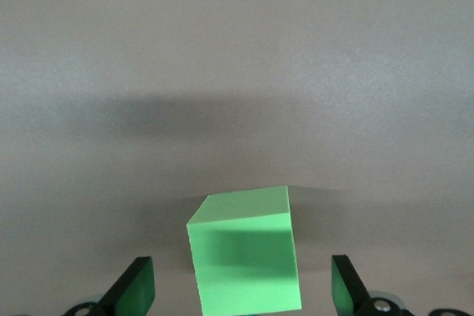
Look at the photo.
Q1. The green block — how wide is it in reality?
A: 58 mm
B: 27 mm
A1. A

